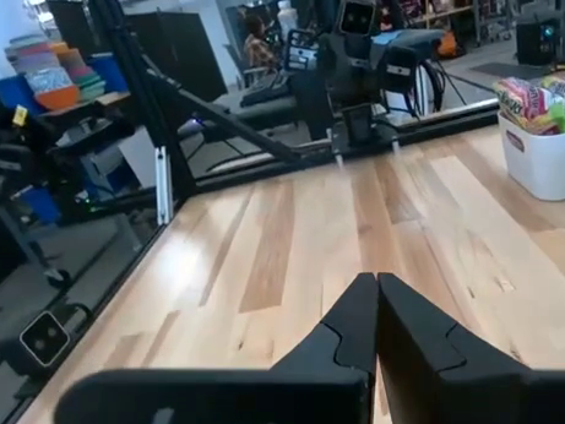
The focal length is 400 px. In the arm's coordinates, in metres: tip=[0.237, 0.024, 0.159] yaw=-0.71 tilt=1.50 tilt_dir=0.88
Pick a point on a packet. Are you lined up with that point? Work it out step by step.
Packet: at (542, 112)
Spot straight below the gripper: below the picture
Error right in the picture ≈ 0.209 m
Error up in the picture ≈ 0.364 m
Picture right, in the arm's axes = (cos(yaw), sin(yaw)) = (cos(-0.71), sin(-0.71)) = (0.758, -0.652)
Picture up, in the arm's axes = (-sin(yaw), cos(yaw)) = (0.652, 0.758)
Move = error right · picture right + error up · picture up = 0.209 · (0.758, -0.652) + 0.364 · (0.652, 0.758) = (0.396, 0.140) m
Target = tip + move = (0.237, 0.024) + (0.396, 0.140) = (0.633, 0.164) m
Length of the move = √(0.396² + 0.140²) = 0.420 m
Lined up (within 0.02 m)? 0.420 ≥ 0.02, so no
